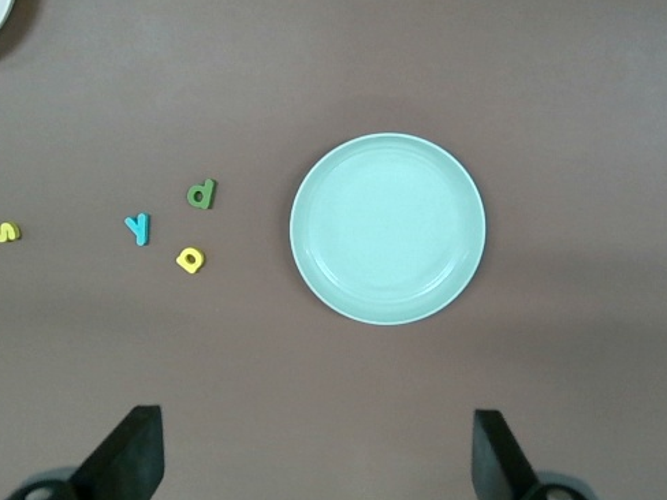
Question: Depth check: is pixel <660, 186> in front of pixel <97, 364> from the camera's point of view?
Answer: yep

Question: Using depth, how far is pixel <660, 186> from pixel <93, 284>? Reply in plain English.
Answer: The Euclidean distance from pixel <660, 186> to pixel <93, 284> measures 62.0 centimeters.

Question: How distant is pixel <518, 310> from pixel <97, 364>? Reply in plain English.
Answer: Taking depth into account, pixel <97, 364> and pixel <518, 310> are 47.7 centimeters apart.

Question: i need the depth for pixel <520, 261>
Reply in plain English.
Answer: The camera sees pixel <520, 261> at a depth of 55.7 centimeters.

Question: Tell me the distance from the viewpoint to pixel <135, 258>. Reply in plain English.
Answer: From the lens, pixel <135, 258> is about 59.0 centimeters away.

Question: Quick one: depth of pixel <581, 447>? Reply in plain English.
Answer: The picture puts pixel <581, 447> at a depth of 59.5 centimeters.

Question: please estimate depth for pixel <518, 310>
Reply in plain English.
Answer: The picture puts pixel <518, 310> at a depth of 56.8 centimeters.

